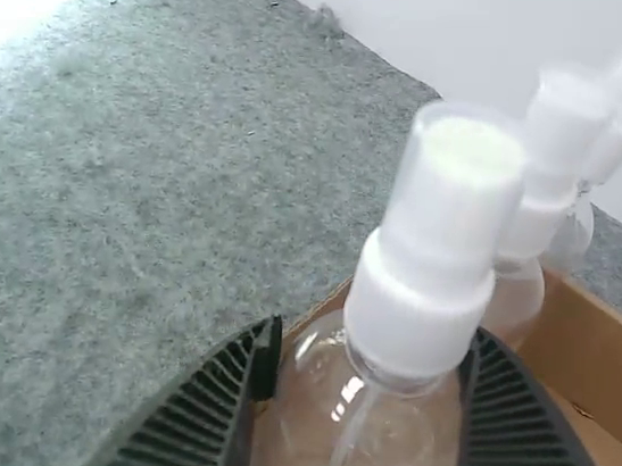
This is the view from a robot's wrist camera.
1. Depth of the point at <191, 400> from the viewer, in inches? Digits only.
3.5
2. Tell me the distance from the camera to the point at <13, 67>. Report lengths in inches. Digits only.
11.7
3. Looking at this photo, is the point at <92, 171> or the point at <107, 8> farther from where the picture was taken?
point at <107, 8>
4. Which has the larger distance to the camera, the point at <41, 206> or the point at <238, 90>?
point at <238, 90>
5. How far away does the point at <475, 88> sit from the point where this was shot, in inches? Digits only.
14.2
